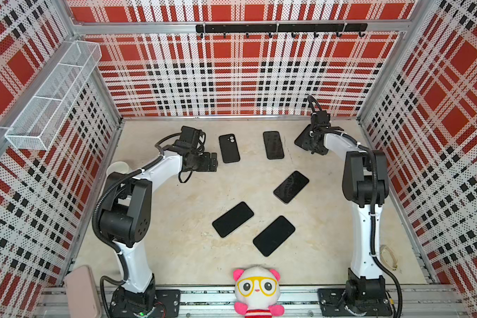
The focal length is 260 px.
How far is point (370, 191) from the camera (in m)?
0.633
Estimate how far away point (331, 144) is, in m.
0.797
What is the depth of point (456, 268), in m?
0.767
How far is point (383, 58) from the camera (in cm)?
103.1
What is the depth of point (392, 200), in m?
0.994
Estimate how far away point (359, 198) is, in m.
0.633
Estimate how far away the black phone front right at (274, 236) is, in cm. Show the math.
Physical size ≈ 14.2 cm
Edges: (259, 250), (288, 221)
Size in the image = sqrt((288 - 259)^2 + (250 - 221)^2) = 41 px
Distance = focal length * physical size / size in the image = 260 * 14.2 / 41 = 90.0 cm
